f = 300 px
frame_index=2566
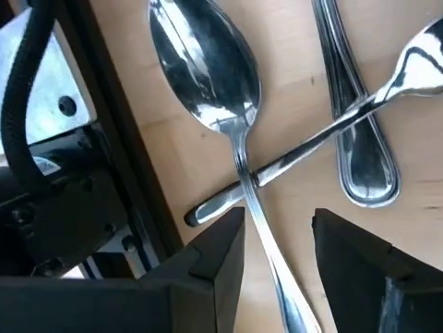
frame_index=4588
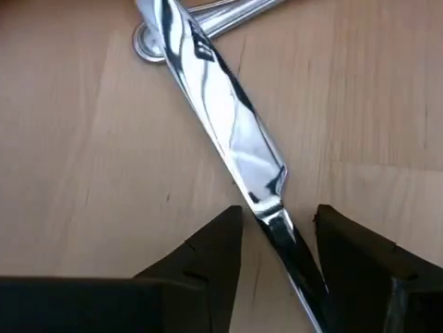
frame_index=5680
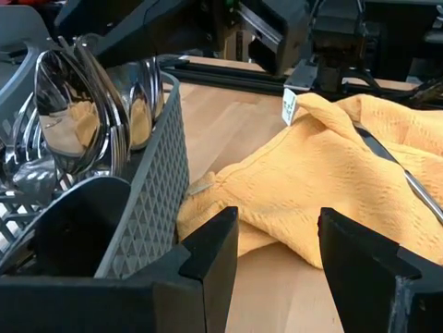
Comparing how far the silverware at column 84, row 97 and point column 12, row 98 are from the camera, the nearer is the silverware at column 84, row 97.
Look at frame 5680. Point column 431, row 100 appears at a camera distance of 47.5 cm.
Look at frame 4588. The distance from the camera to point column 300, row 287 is 9.3 cm.
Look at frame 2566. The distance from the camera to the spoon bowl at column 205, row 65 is 11.3 cm.
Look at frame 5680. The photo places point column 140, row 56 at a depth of 17.9 cm.
